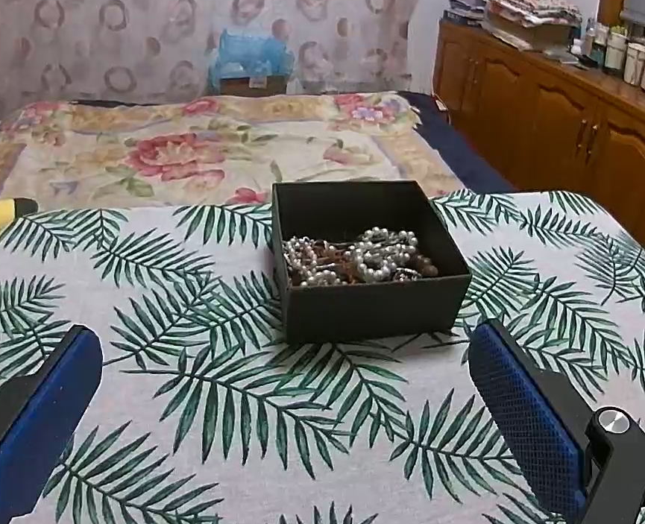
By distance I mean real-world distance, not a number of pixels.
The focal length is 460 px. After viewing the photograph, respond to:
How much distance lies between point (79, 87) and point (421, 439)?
2.192 meters

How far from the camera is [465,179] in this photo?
3.777 ft

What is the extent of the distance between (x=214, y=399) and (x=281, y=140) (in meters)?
1.069

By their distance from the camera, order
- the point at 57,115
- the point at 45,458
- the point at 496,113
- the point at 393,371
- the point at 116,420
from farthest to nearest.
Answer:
the point at 496,113 > the point at 57,115 > the point at 393,371 > the point at 116,420 > the point at 45,458

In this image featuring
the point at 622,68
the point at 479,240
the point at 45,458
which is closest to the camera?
the point at 45,458

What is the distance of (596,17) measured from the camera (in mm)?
1558

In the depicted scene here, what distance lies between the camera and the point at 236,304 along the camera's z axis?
0.346 m

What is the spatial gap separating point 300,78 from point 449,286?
6.648 feet

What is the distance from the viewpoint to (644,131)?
110.7 cm

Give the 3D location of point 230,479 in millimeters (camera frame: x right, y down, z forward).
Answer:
(-50, 126, 238)

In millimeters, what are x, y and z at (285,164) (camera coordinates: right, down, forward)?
(-94, -248, 1149)

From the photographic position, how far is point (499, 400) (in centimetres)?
9.6

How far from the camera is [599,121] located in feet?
4.222

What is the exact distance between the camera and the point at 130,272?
1.177ft

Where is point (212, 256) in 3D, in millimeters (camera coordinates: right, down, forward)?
(-93, -4, 386)

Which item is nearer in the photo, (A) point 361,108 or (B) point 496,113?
(A) point 361,108

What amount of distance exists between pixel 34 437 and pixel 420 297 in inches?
10.45

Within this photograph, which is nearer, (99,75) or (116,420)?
(116,420)

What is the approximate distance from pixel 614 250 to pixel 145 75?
2.062 m

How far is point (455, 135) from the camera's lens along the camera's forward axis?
4.546ft

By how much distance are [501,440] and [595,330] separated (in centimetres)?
15.0

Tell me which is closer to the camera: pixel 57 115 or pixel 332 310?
pixel 332 310

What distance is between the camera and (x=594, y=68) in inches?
57.70
